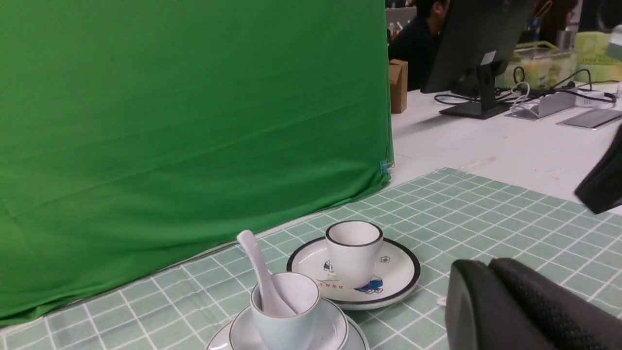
camera-to-point x=491, y=230 distance	77 cm
estimated depth of point x=471, y=125	144 cm
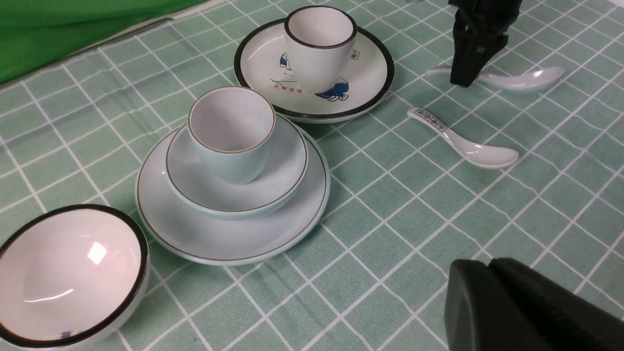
camera-to-point x=213, y=109 distance	39 cm
estimated depth of point x=262, y=151	37 cm
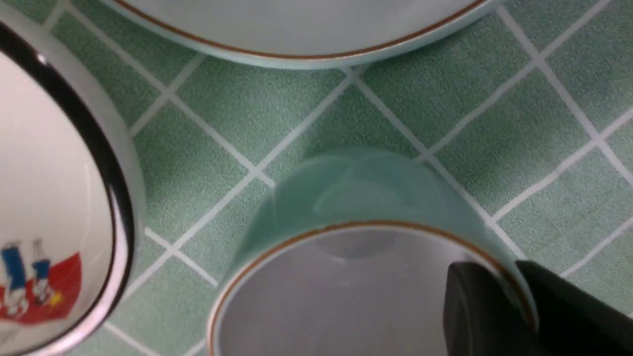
camera-to-point x=488, y=168 distance	16 cm
estimated depth of point x=588, y=125	16 cm
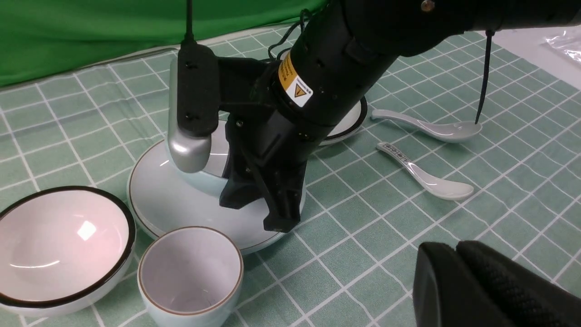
camera-to-point x=158, y=257 distance	31 cm
estimated depth of point x=356, y=292	38 cm
